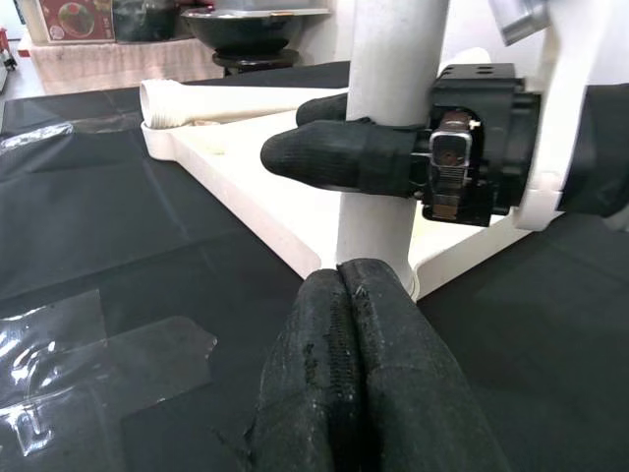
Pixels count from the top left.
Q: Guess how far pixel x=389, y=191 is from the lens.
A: 14.4 cm.
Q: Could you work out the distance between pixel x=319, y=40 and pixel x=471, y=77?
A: 113.1 cm.
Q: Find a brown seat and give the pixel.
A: I can't spot any brown seat.
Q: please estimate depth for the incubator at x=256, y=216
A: No incubator in view, so I can't say.
